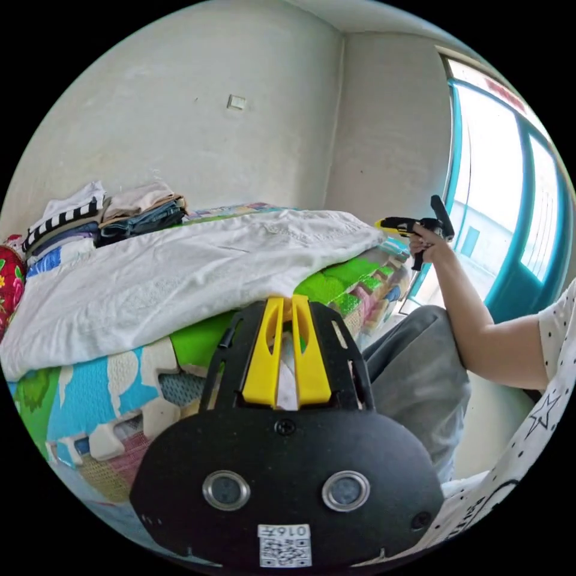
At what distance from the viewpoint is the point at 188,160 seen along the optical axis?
2.687 feet

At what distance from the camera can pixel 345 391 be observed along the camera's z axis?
0.062 m

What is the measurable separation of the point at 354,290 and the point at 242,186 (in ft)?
4.584

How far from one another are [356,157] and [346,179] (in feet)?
0.983

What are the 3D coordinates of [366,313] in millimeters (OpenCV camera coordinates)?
(158, 41, 338)

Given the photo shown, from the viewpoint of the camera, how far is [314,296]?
0.273m

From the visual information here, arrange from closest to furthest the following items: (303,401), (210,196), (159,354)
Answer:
(303,401) → (159,354) → (210,196)

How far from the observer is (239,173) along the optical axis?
3.743 feet

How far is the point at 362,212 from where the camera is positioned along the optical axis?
1751mm

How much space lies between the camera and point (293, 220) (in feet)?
1.665

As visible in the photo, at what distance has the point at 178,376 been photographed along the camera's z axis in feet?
0.537

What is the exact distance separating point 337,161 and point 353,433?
2.392m

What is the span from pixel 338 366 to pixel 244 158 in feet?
5.187

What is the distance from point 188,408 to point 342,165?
7.781 ft

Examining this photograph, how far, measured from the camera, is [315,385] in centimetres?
6.5

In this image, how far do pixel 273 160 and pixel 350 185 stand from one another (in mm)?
973

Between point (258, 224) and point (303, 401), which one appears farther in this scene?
point (258, 224)

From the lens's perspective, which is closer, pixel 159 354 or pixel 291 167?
pixel 159 354

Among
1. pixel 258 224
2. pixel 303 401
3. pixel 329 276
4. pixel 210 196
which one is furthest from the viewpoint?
pixel 210 196

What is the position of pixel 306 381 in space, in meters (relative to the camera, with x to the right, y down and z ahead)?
(0.006, 0.037, 0.066)

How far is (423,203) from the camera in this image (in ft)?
4.129

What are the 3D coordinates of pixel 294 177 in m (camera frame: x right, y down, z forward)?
(0.024, -1.211, 1.520)

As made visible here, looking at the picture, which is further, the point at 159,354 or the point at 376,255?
the point at 376,255
